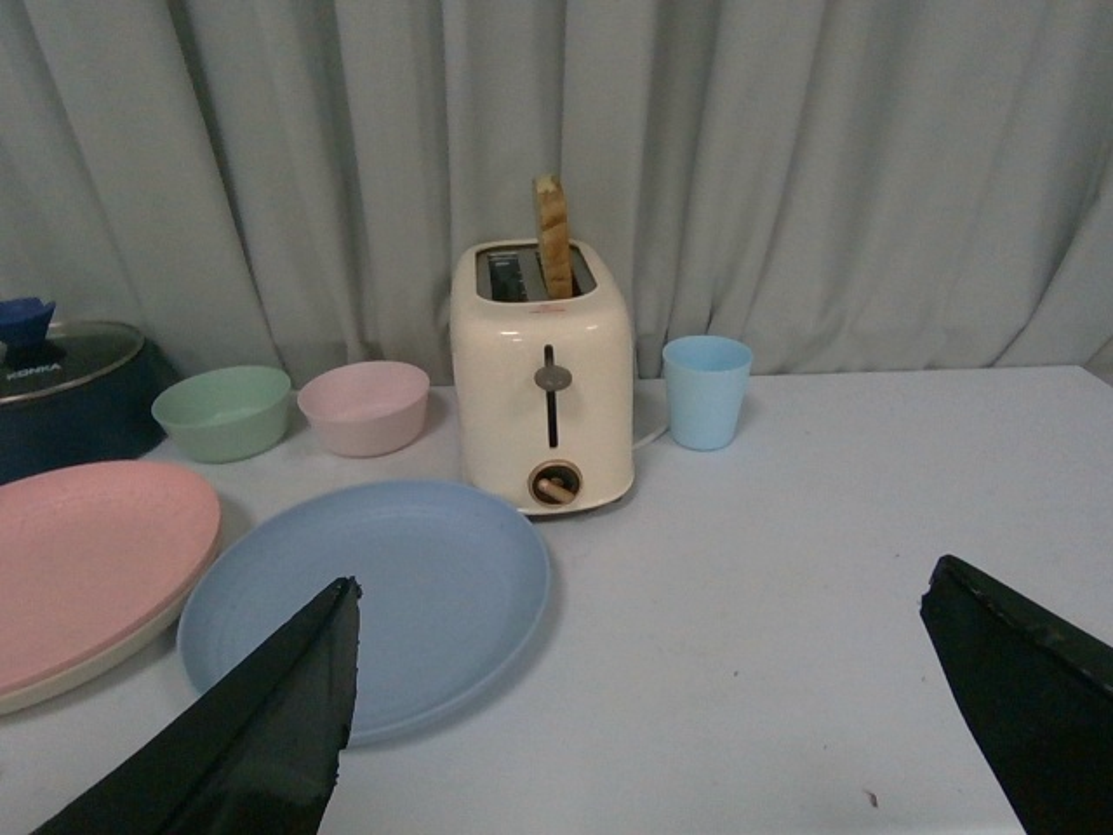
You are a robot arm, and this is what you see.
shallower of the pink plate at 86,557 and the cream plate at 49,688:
The cream plate.
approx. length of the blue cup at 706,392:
4 inches.
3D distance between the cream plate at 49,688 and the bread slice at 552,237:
17 inches.
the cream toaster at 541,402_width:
5 inches.
